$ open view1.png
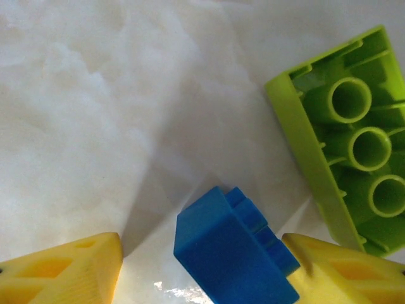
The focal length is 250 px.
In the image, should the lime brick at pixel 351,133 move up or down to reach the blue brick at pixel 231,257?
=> down
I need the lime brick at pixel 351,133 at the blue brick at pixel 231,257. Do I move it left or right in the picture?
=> left
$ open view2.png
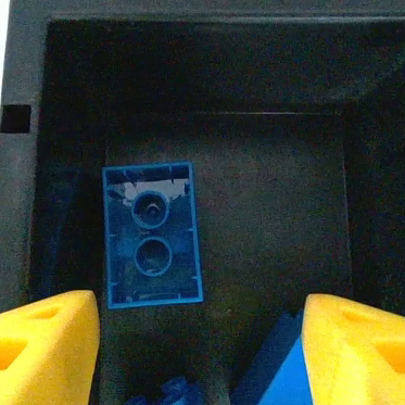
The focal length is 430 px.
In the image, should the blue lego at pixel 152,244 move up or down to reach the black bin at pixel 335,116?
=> up
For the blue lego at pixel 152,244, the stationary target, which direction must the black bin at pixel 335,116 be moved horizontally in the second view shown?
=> left
